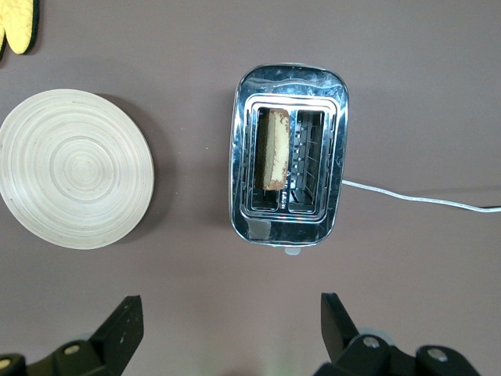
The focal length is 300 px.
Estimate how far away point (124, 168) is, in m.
0.579
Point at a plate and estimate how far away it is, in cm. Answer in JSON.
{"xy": [77, 164], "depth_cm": 58.6}
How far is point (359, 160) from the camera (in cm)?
58.6
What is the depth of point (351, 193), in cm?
59.9
